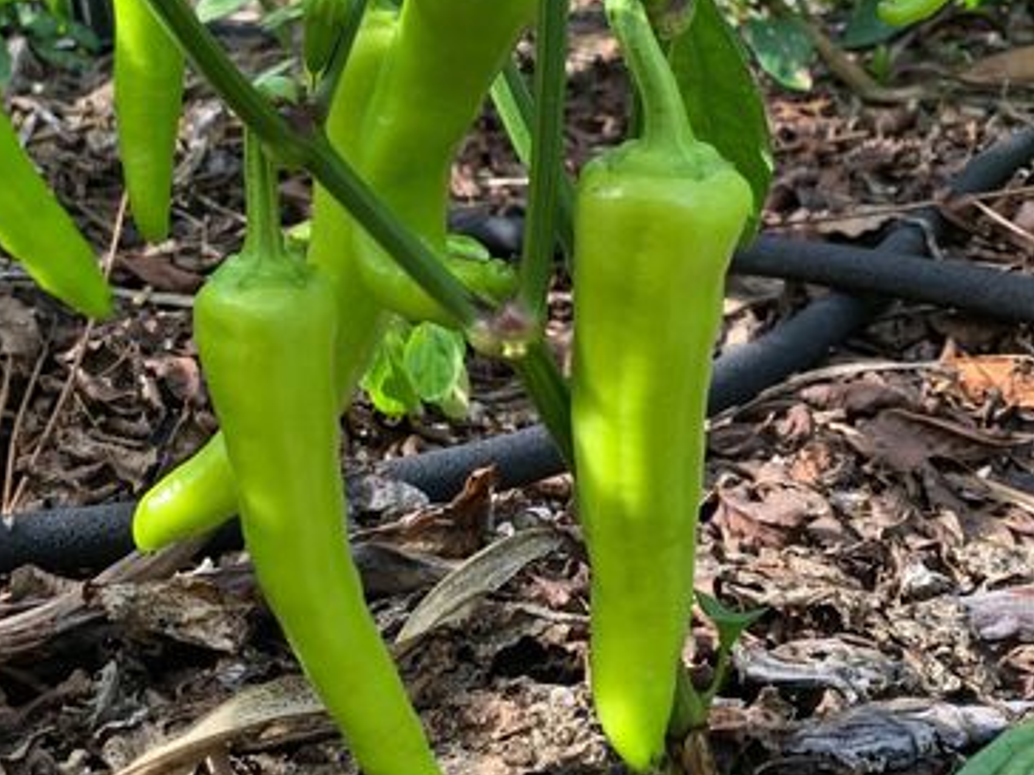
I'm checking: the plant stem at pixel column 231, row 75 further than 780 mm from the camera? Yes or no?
no
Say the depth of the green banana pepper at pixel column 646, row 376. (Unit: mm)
It's roughly 601 mm from the lens.
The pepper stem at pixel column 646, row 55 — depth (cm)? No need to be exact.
Depth: 59 cm.
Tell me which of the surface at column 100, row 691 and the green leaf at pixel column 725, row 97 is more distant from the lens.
The more distant is the surface at column 100, row 691.
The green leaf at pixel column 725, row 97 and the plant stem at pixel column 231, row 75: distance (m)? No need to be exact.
Close to 0.15 m.
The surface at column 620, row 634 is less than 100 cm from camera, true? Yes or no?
yes
